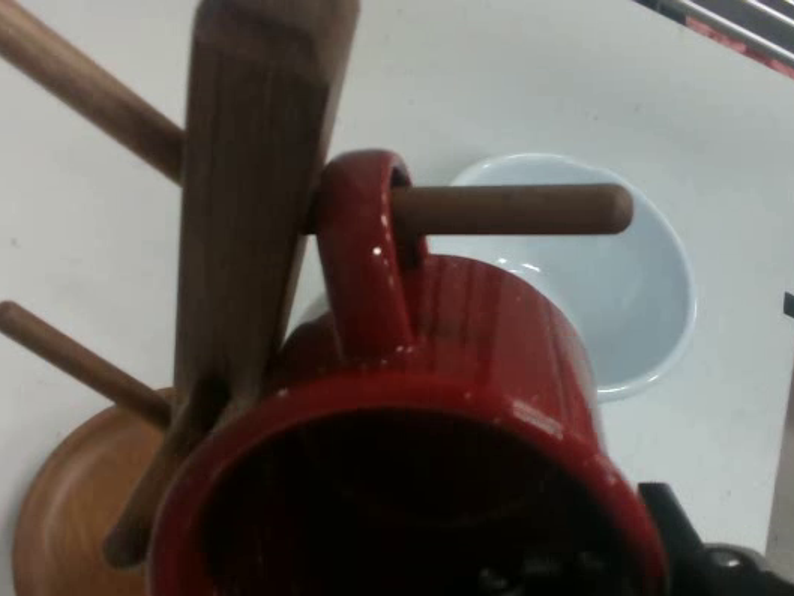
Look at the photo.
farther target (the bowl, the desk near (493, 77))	the desk
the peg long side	4 cm
